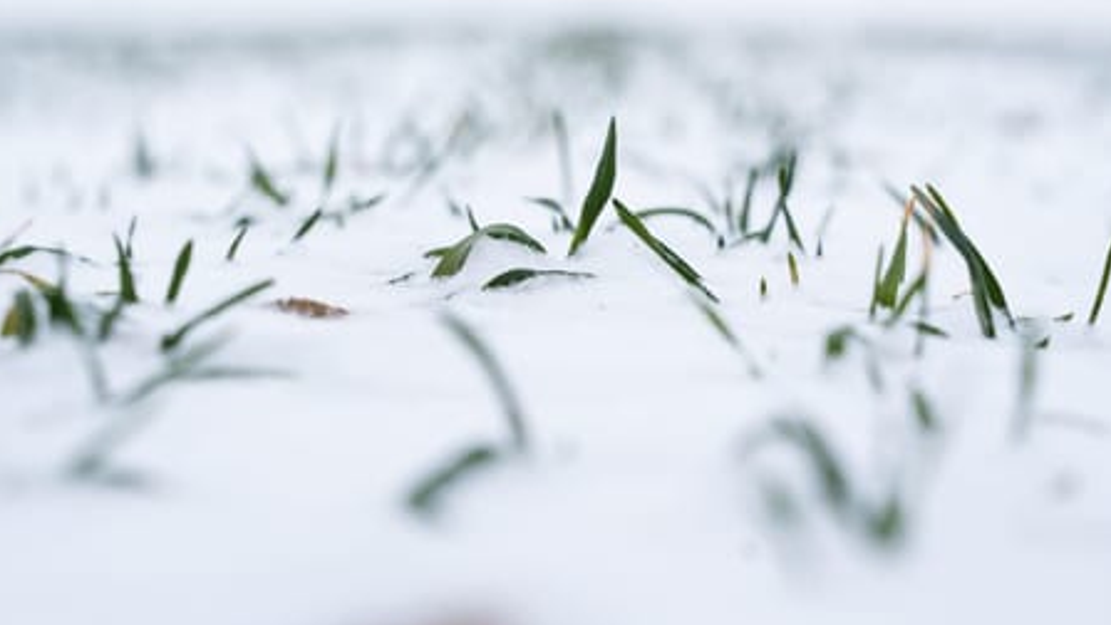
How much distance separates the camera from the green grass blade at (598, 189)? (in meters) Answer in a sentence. Along the camera's viewing axis, the green grass blade at (598, 189) is 0.445 m out.
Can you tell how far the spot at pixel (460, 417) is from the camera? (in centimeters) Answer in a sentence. The camera sees the spot at pixel (460, 417) at a depth of 32.7 cm.
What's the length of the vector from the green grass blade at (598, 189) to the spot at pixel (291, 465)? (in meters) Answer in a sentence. The vector from the green grass blade at (598, 189) to the spot at pixel (291, 465) has a length of 0.173 m.
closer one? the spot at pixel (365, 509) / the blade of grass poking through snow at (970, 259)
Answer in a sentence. The nearer to the camera, of the spot at pixel (365, 509) and the blade of grass poking through snow at (970, 259), is the spot at pixel (365, 509).
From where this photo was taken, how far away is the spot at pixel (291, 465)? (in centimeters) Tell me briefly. The depth of the spot at pixel (291, 465) is 30.9 cm.
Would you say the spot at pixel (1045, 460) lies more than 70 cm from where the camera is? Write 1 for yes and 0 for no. 0
